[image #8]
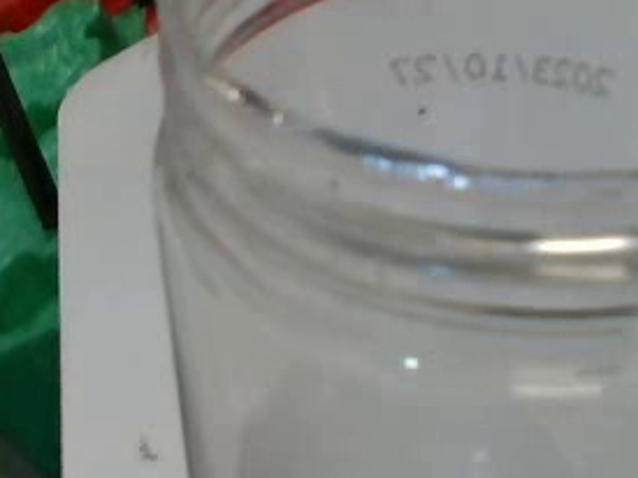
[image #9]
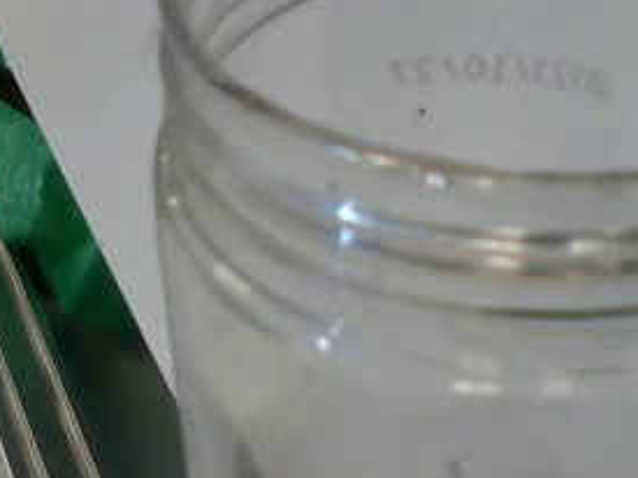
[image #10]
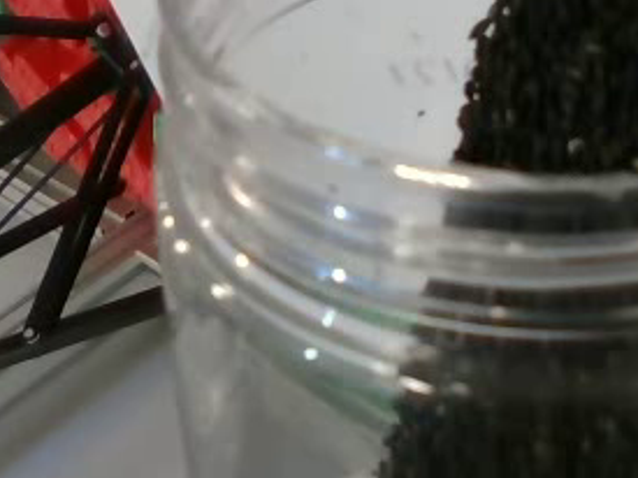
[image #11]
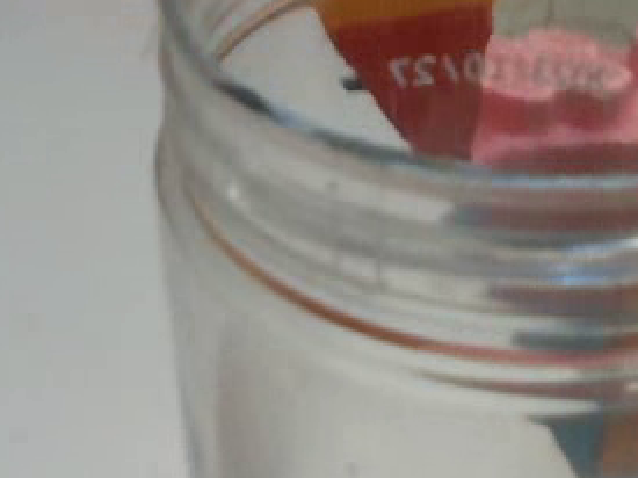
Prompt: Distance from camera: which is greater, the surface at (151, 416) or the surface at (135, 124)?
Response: The surface at (135, 124)

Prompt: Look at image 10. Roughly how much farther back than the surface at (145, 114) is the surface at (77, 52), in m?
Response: 0.130 m

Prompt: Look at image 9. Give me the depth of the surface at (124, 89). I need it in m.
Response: 0.570 m

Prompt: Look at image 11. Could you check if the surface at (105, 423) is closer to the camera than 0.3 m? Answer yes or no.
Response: No

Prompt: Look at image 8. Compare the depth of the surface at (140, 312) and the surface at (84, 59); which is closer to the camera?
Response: The surface at (140, 312)

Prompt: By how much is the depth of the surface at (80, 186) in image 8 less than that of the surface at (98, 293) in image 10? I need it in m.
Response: 0.363 m

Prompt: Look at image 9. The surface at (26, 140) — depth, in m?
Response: 0.750 m

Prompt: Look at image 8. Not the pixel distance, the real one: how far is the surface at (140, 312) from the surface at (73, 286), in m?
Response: 0.051 m

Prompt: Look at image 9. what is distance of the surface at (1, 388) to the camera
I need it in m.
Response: 0.660 m

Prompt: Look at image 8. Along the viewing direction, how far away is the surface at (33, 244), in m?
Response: 0.775 m

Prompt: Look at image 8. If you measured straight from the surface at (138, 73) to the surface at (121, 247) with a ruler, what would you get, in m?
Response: 0.133 m

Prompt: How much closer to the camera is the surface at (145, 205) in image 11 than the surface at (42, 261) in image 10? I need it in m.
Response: 0.597 m

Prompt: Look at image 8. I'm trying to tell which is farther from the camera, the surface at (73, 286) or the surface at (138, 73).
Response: The surface at (138, 73)

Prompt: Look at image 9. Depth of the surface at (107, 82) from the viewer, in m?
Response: 0.581 m

